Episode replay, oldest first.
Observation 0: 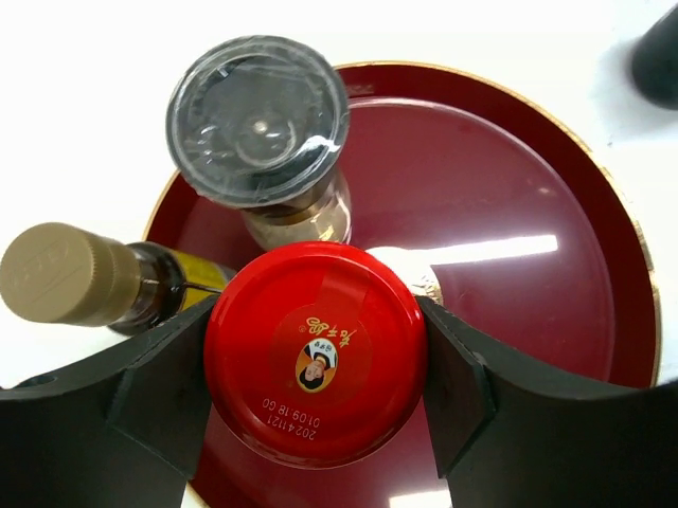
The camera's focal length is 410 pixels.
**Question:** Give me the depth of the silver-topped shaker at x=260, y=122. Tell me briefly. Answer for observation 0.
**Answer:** I'd say 137 mm.

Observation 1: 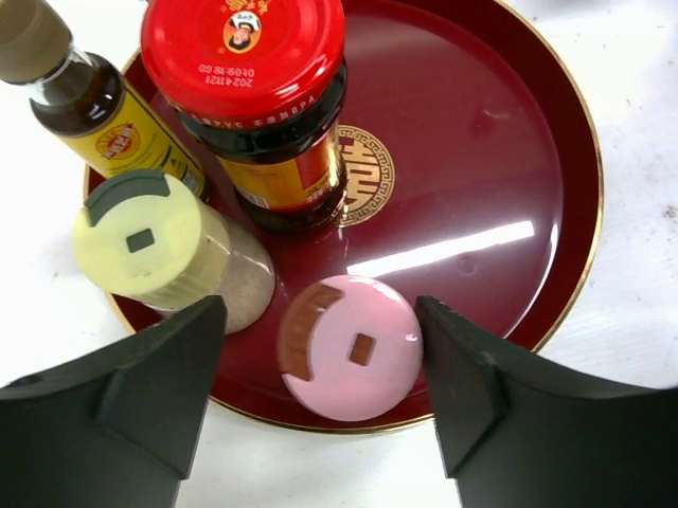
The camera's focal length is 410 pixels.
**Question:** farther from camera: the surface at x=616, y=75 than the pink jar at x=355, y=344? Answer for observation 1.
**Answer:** yes

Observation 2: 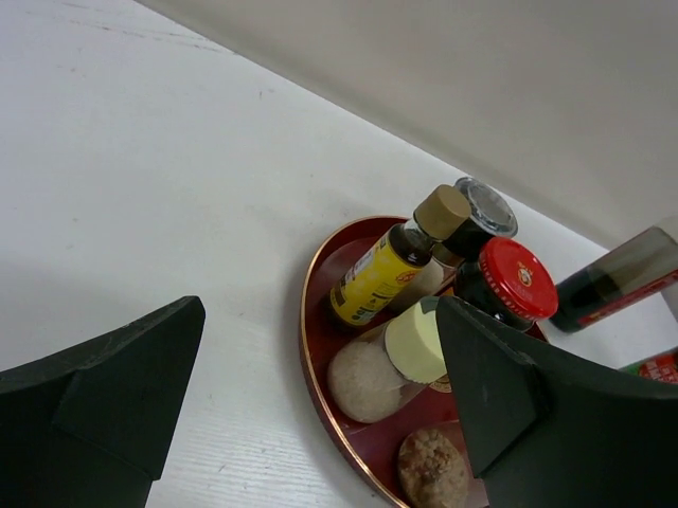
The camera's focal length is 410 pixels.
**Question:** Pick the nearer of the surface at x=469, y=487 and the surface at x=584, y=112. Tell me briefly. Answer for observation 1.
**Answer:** Pretty sure it's the surface at x=469, y=487.

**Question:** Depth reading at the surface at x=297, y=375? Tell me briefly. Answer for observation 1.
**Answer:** It's about 131 mm away.

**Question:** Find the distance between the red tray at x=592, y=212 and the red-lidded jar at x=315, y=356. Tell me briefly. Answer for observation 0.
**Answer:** My estimate is 230 mm.

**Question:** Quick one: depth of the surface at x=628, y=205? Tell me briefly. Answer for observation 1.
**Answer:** The depth is 255 mm.

